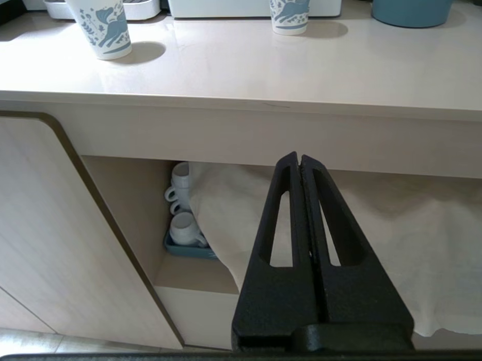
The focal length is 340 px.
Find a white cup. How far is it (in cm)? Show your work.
Location: (186, 234)
Opposite edges: (176, 214), (192, 245)
Apparent size = √((192 − 176)² + (245 − 214)²) = 35 px
Actual size ≈ 8.1 cm
Depth = focal length × actual size ÷ apparent size = 340 × 8.1 ÷ 35 = 78.7 cm
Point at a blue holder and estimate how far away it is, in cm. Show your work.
Location: (408, 9)
Opposite edges: (372, 9), (449, 9)
Apparent size = 449 − 372 = 77 px
Actual size ≈ 11.1 cm
Depth = focal length × actual size ÷ apparent size = 340 × 11.1 ÷ 77 = 49.0 cm
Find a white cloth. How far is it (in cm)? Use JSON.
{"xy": [447, 226], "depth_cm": 62.8}
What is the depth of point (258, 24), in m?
0.532
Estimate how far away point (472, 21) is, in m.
0.523
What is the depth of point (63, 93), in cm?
39.7
